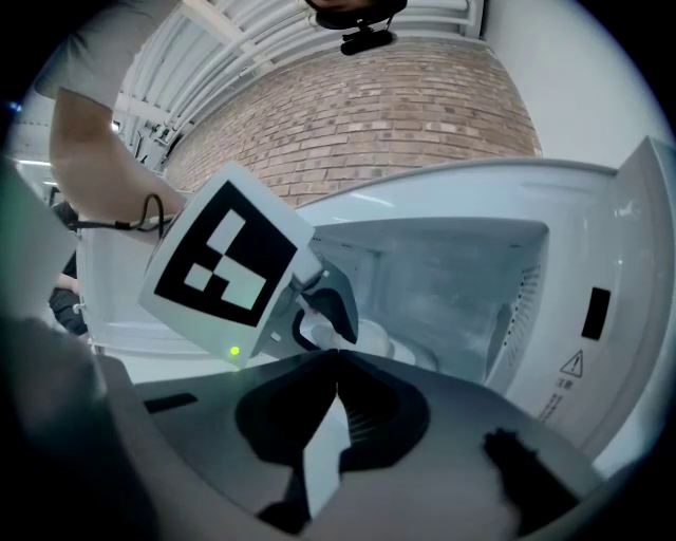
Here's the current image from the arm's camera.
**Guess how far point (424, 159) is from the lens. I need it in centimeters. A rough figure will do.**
45

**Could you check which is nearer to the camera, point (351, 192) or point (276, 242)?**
point (276, 242)

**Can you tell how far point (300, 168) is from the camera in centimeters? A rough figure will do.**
62

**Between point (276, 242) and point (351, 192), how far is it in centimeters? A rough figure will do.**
9

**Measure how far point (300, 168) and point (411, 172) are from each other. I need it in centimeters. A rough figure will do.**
69

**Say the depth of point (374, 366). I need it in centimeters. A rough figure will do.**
8

